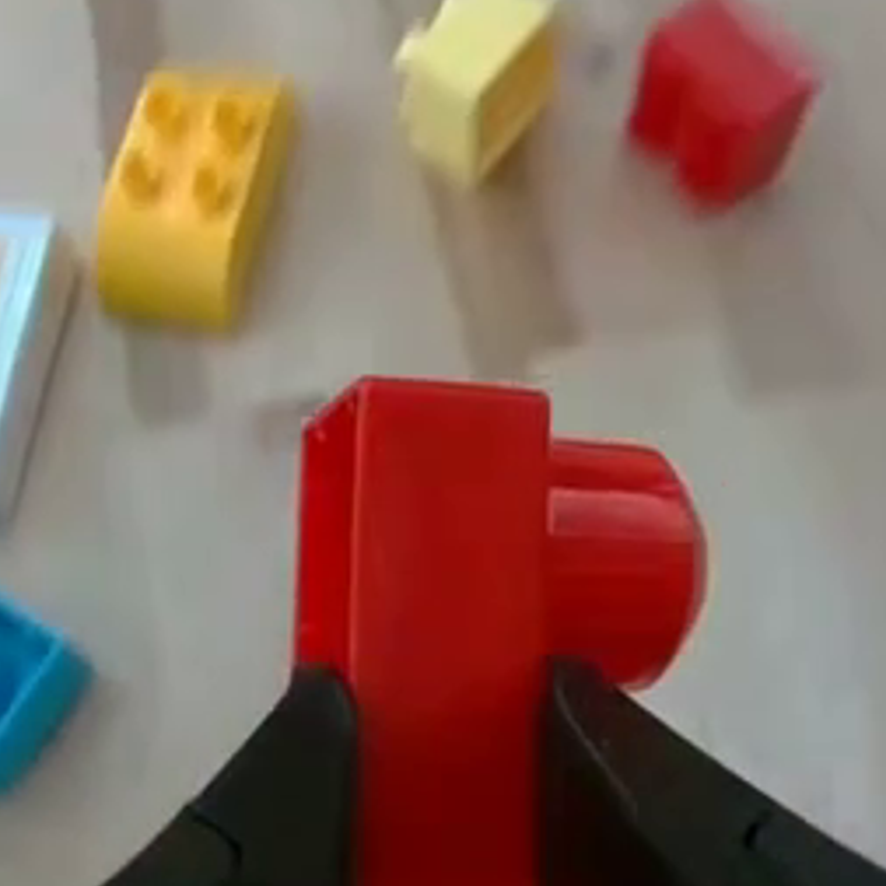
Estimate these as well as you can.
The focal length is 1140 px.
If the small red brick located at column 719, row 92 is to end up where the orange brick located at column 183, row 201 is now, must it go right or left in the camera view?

Left.

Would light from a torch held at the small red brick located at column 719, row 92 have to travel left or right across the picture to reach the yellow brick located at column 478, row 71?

Left.

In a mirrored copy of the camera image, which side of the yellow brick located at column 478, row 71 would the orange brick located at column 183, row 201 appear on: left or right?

Right.

